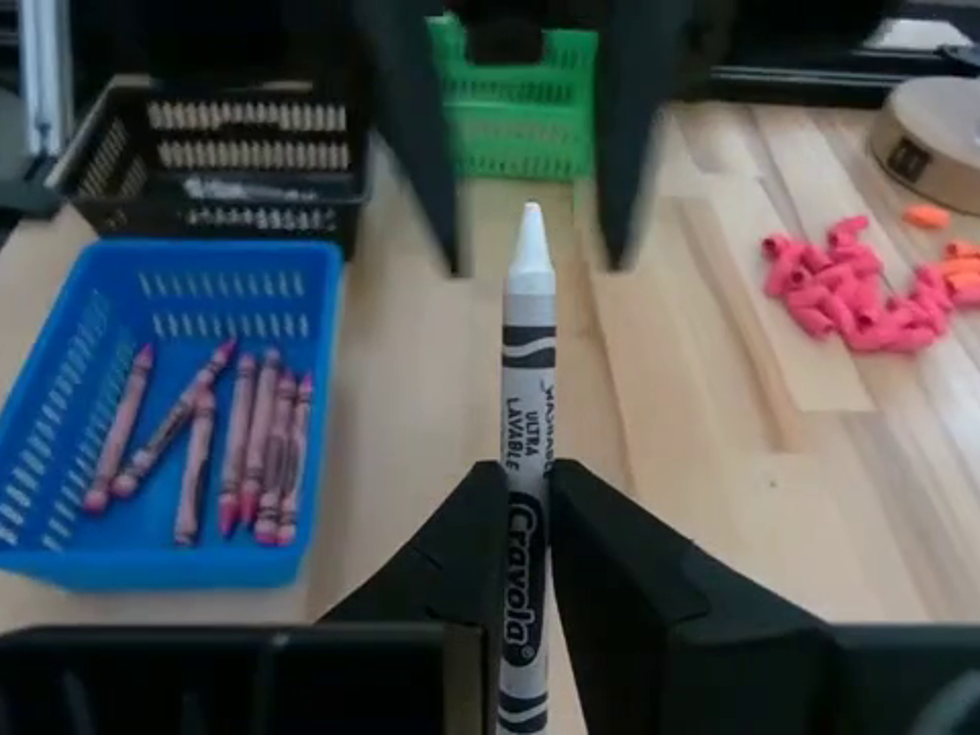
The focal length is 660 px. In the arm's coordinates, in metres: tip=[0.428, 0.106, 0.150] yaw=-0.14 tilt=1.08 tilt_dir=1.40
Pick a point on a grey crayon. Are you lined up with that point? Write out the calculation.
Grey crayon: at (525, 442)
Going straight down, the gripper lands at: (537, 484)
Offset right in the image ≈ -0.003 m
Offset up in the image ≈ 0.002 m
Image right, in the arm's axes = (cos(yaw), sin(yaw)) = (cos(-0.14), sin(-0.14)) = (0.990, -0.140)
Image up, in the arm's axes = (-sin(yaw), cos(yaw)) = (0.140, 0.990)
Move = offset right × image right + offset up × image up = -0.003 × (0.990, -0.140) + 0.002 × (0.140, 0.990) = (-0.003, 0.002) m
Target = tip + move = (0.428, 0.106) + (-0.003, 0.002) = (0.425, 0.108) m
Length of the move = √((-0.003)² + 0.002²) = 0.004 m
Lined up (within 0.02 m)? 0.004 < 0.02, so yes
